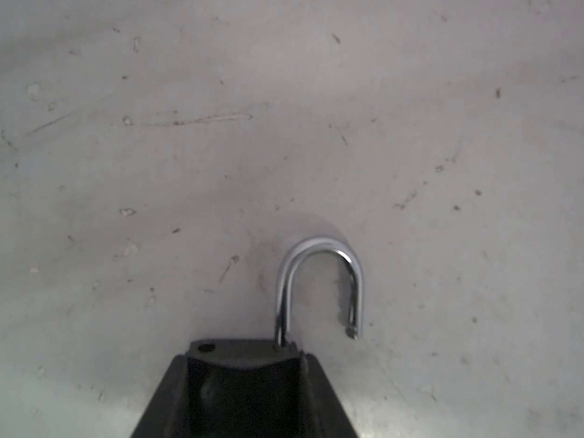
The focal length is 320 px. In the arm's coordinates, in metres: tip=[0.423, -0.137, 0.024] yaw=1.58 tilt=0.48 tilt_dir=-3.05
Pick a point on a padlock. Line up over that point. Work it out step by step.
Padlock: at (242, 395)
Going straight down, the gripper lands at: (243, 378)
Error right in the picture: about 0.000 m
Error up in the picture: about 0.001 m
Picture right, in the arm's axes = (cos(yaw), sin(yaw)) = (cos(1.58), sin(1.58)) = (-0.009, 1.000)
Picture up, in the arm's axes = (-sin(yaw), cos(yaw)) = (-1.000, -0.009)
Move = error right * picture right + error up * picture up = 0.000 * (-0.009, 1.000) + 0.001 * (-1.000, -0.009) = (-0.001, 0.000) m
Goal = tip + move = (0.423, -0.137) + (-0.001, 0.000) = (0.422, -0.137) m
Length of the move = sqrt((-0.001)^2 + 0.000^2) = 0.001 m
Lined up to begin with (within 0.02 m)? 0.001 < 0.02, so yes
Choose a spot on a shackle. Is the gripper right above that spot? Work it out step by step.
Shackle: at (283, 298)
Going straight down, the gripper lands at: (243, 378)
Error right in the picture: about 0.012 m
Error up in the picture: about 0.021 m
Picture right, in the arm's axes = (cos(yaw), sin(yaw)) = (cos(1.58), sin(1.58)) = (-0.009, 1.000)
Picture up, in the arm's axes = (-sin(yaw), cos(yaw)) = (-1.000, -0.009)
Move = error right * picture right + error up * picture up = 0.012 * (-0.009, 1.000) + 0.021 * (-1.000, -0.009) = (-0.021, 0.012) m
Goal = tip + move = (0.423, -0.137) + (-0.021, 0.012) = (0.402, -0.125) m
Length of the move = sqrt((-0.021)^2 + 0.012^2) = 0.024 m
Lined up (within 0.02 m)? 0.024 >= 0.02, so no
